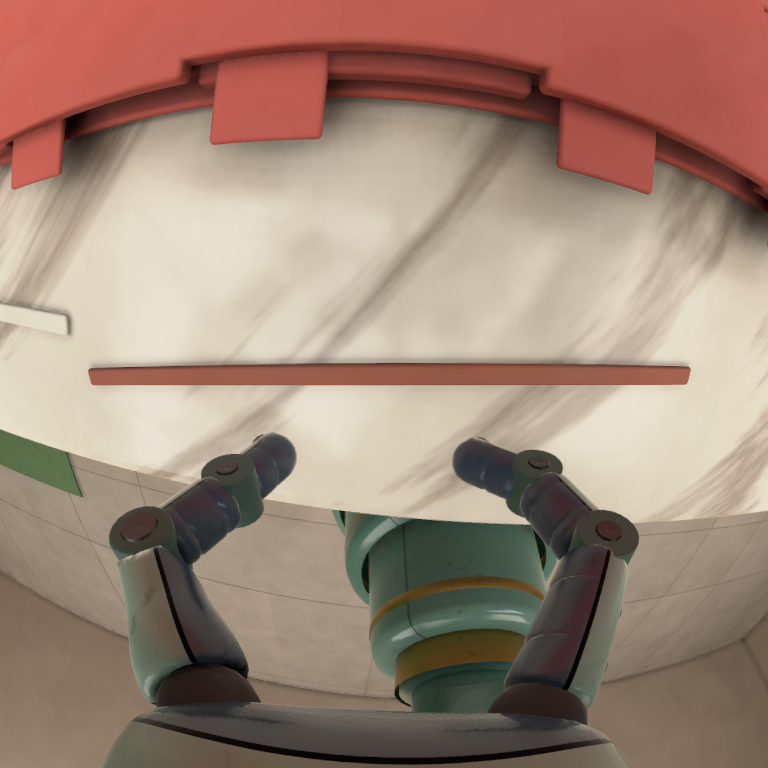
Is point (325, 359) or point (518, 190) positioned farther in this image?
point (325, 359)

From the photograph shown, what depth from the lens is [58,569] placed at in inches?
58.87

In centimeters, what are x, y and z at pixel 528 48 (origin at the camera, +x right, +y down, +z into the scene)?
(3.7, -8.5, 6.7)

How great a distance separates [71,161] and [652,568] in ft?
6.241

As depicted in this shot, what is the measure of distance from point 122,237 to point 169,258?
2.4 centimetres

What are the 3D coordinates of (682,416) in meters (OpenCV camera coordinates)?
(0.133, 0.015, 0.138)

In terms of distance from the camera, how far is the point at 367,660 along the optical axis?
1524 mm

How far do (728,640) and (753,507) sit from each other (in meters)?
3.530

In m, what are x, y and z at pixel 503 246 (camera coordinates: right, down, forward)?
(0.039, -0.044, 0.116)

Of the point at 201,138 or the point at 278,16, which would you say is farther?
the point at 201,138

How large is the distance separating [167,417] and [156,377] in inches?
0.79

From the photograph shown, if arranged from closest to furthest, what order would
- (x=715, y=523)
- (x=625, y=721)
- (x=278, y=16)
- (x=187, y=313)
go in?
(x=278, y=16) → (x=187, y=313) → (x=715, y=523) → (x=625, y=721)

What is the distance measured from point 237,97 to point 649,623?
2388 mm

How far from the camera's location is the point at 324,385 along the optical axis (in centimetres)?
13.8

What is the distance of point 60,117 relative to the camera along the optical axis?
0.076 metres

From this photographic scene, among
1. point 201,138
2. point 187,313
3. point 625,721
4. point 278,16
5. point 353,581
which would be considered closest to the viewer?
point 278,16

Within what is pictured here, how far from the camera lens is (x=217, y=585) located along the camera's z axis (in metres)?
1.334

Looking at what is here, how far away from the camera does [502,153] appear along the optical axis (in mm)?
104

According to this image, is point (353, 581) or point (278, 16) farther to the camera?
point (353, 581)

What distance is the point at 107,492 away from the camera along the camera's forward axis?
3.844ft

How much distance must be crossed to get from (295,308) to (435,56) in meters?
0.091

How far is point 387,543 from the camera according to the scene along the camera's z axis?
1.135ft

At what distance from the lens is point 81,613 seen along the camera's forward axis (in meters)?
1.701
